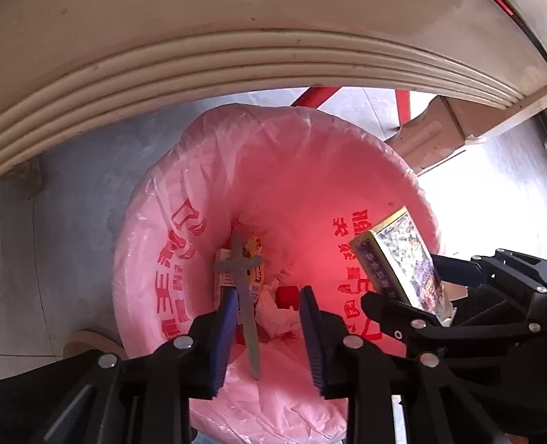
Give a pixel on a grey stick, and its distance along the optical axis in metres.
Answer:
(247,298), 0.299 metres

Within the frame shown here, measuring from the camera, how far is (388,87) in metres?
0.107

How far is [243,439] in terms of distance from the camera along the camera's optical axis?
0.123 metres

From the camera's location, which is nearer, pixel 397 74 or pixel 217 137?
pixel 397 74

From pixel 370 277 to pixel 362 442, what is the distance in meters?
0.108

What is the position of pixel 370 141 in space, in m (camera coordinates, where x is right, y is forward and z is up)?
(0.079, 0.190, 0.066)

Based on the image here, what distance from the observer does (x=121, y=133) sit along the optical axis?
0.421 metres

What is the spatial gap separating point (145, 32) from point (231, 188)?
194 millimetres

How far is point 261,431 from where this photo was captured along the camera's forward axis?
0.444ft

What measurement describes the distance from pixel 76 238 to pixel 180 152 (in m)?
0.369

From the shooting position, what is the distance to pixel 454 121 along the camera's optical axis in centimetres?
22.1

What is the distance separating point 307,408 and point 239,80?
0.227m

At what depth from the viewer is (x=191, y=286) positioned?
0.264 m

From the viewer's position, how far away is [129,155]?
41.7cm

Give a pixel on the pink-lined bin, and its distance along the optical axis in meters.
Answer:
(270, 165), 0.225 meters

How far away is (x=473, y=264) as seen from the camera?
0.132m

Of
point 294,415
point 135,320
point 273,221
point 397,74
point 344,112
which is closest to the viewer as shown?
point 397,74

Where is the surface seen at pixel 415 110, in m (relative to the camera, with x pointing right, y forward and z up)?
(0.400, 0.592, 0.318)

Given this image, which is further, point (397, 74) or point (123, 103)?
point (397, 74)
